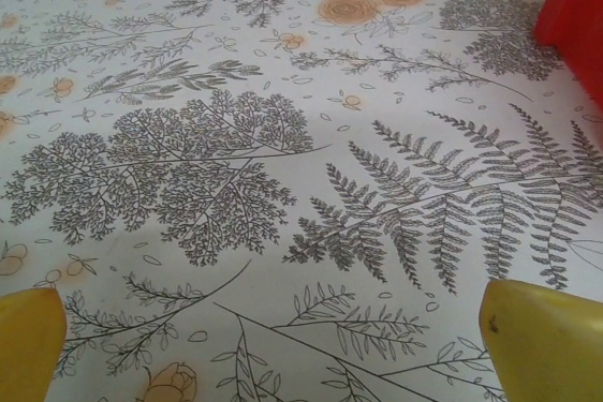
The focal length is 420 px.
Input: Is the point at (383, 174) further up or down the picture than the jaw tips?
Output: In the picture, the point at (383, 174) appears further up.
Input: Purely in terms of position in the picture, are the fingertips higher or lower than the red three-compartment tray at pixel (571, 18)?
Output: The fingertips are lower in the picture.
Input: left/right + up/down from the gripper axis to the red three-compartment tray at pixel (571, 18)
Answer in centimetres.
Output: It's 16.3 centimeters to the right and 4.0 centimeters up in the gripper's frame.
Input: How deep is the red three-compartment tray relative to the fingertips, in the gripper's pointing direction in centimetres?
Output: About 16.2 centimeters, forward only.
